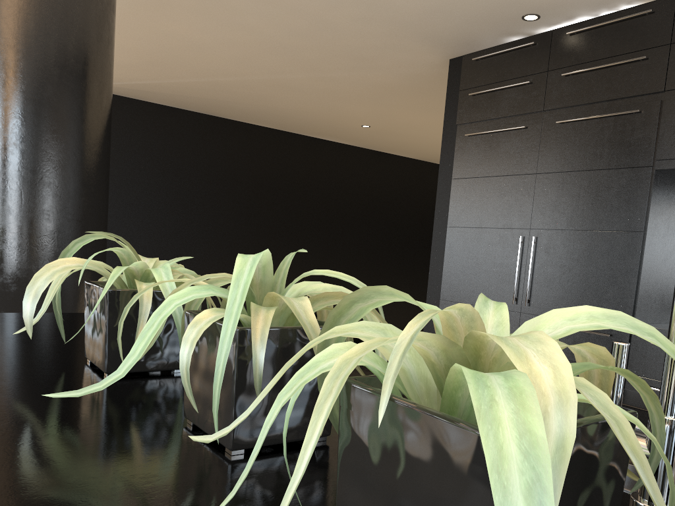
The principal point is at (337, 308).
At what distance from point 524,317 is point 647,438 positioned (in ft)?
10.5

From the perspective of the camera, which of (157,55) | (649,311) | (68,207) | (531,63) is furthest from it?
(157,55)

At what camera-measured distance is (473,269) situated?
4004mm

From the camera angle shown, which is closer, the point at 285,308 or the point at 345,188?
the point at 285,308

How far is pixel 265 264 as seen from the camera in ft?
2.29

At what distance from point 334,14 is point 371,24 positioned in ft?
0.86

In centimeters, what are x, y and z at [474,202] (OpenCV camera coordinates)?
(94, -73, 400)

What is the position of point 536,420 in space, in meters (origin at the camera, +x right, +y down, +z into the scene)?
(0.09, 0.05, 0.26)

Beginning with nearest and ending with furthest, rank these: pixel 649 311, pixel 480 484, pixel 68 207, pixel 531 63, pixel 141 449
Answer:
1. pixel 480 484
2. pixel 141 449
3. pixel 68 207
4. pixel 649 311
5. pixel 531 63

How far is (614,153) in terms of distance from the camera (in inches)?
126

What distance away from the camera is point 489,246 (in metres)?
3.89

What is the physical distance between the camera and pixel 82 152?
8.52 ft

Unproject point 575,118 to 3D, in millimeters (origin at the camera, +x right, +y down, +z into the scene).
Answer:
(1386, -1112, 3395)

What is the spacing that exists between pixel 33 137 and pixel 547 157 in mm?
2786

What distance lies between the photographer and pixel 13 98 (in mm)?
2304

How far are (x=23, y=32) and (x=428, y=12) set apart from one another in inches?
87.1

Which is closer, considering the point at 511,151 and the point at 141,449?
the point at 141,449

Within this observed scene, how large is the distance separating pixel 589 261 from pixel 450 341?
325cm

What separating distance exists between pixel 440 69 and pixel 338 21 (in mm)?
1109

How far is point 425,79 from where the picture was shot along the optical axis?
475cm

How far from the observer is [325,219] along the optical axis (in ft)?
26.0

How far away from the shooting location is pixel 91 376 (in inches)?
37.9
